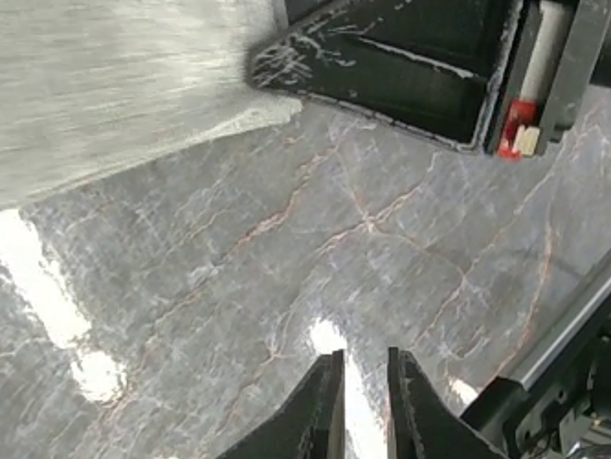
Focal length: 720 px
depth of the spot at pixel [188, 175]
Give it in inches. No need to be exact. ~10 inches
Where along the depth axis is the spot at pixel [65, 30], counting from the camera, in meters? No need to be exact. ~0.21 meters
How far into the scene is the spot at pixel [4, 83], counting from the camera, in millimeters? ~207 millimeters
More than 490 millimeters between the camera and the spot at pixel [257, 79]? no
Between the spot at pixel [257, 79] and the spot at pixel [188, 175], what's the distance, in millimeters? ~40 millimeters
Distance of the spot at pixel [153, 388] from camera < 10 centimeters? no
